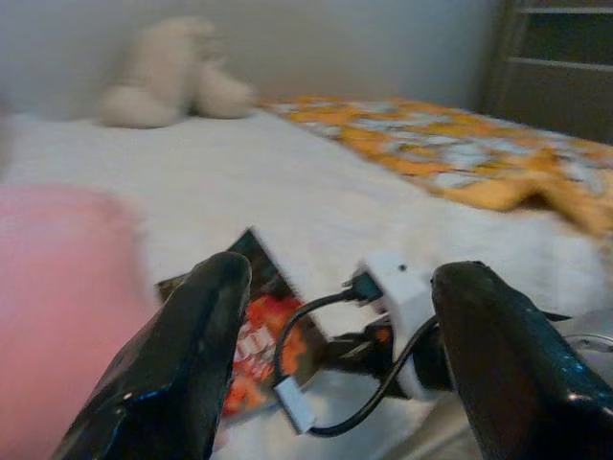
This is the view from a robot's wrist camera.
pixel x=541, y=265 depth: 64.7 centimetres
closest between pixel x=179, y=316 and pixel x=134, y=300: Pixel x=179, y=316
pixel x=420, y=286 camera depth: 30.2 centimetres
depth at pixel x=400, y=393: 29.6 centimetres
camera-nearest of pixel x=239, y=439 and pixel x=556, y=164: Pixel x=239, y=439
